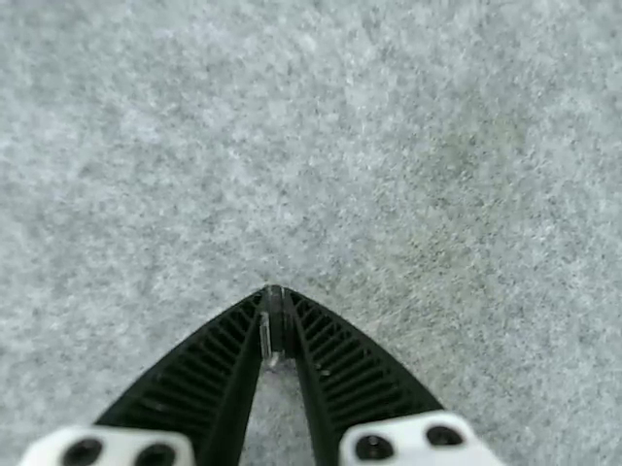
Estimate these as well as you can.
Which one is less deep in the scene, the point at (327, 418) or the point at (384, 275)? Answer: The point at (327, 418).
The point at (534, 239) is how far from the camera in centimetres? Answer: 15.0 centimeters.
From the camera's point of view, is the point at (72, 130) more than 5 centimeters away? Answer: Yes.
